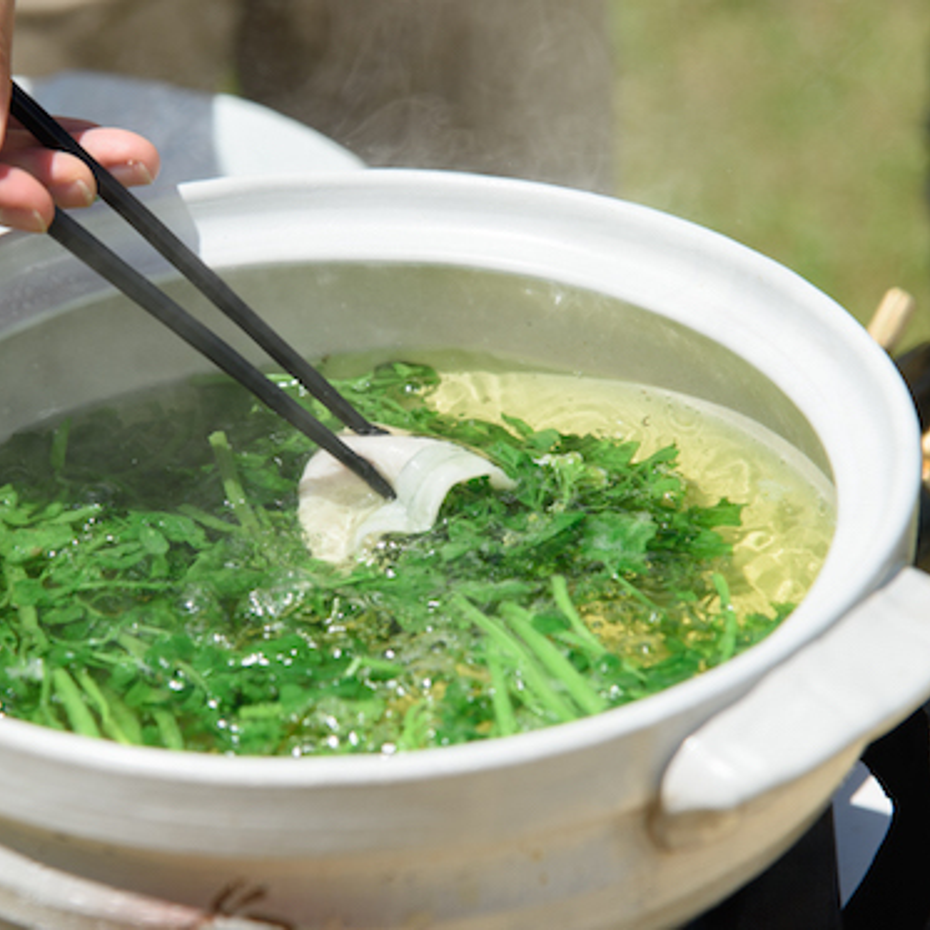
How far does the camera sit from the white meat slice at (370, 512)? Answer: About 55.4 centimetres
